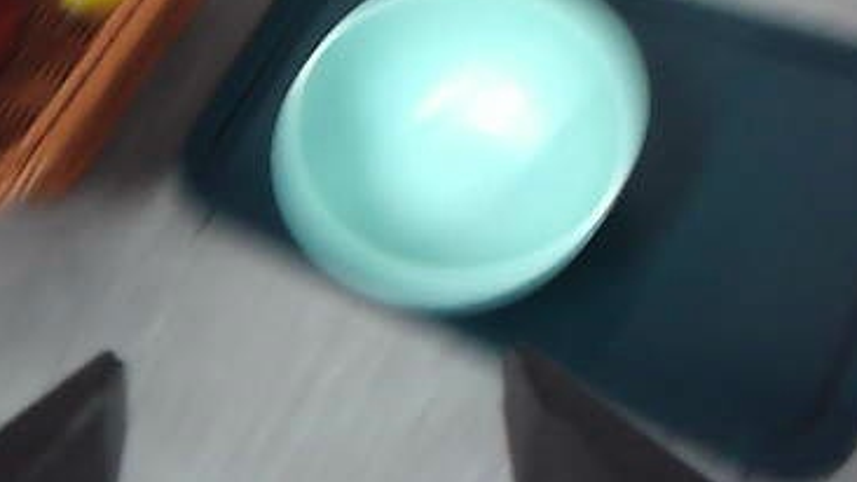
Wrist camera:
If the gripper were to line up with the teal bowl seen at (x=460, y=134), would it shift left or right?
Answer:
right
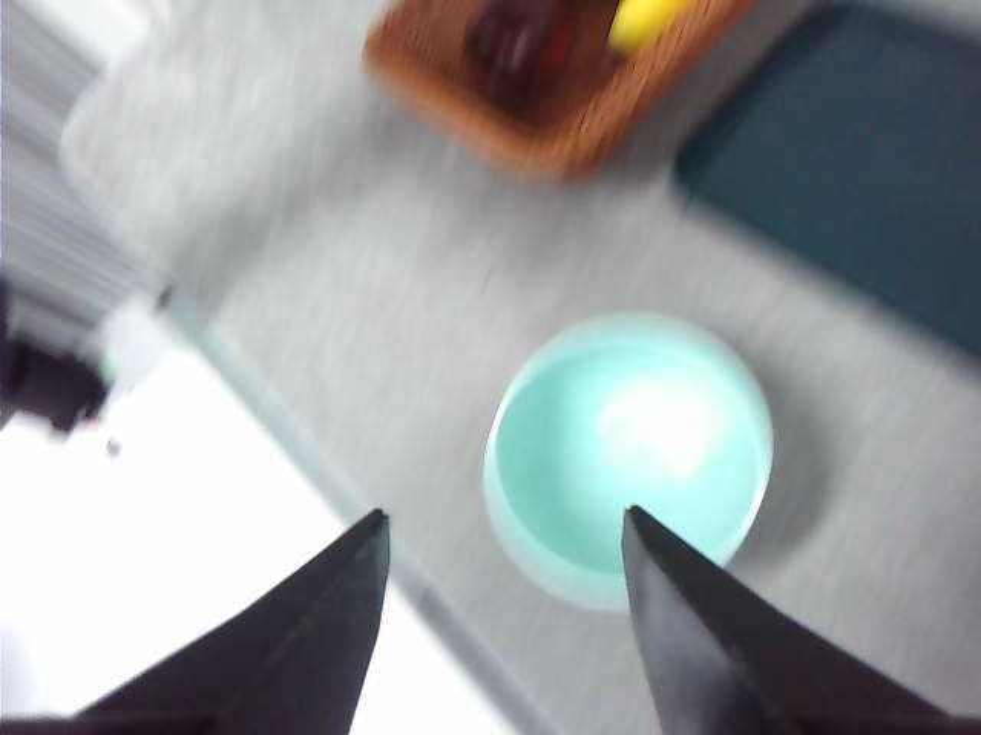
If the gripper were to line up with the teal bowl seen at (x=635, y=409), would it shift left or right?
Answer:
right
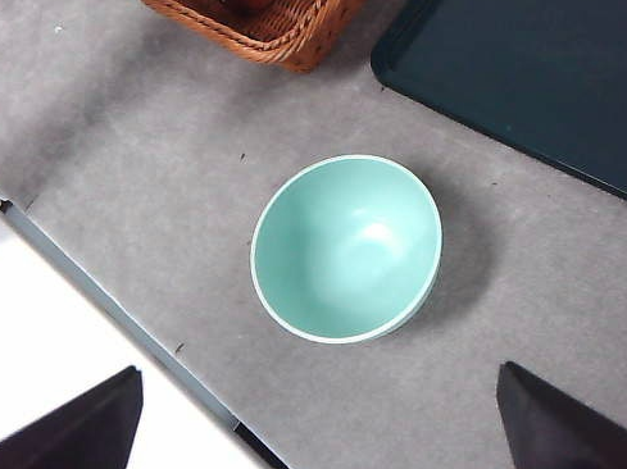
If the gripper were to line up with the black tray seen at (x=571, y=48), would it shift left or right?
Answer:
right
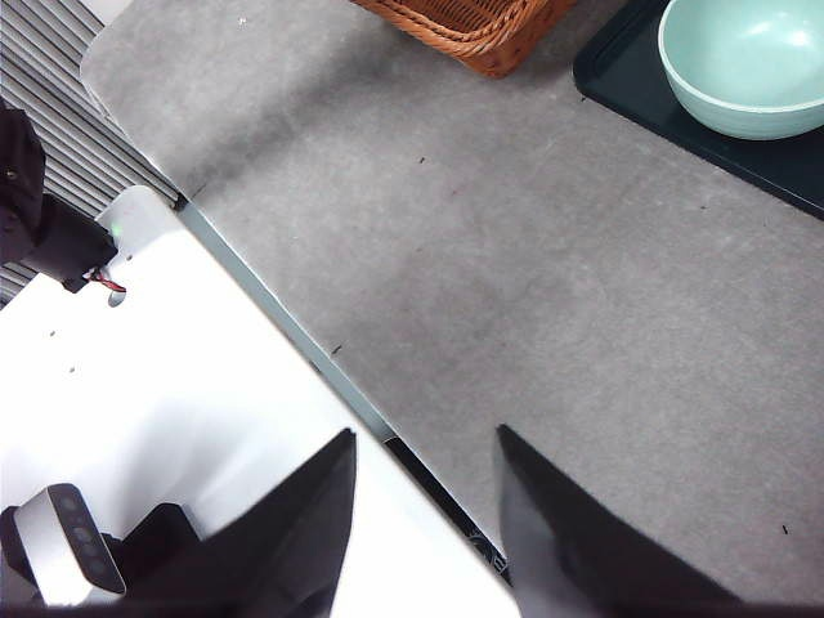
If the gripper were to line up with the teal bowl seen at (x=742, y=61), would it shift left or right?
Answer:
right
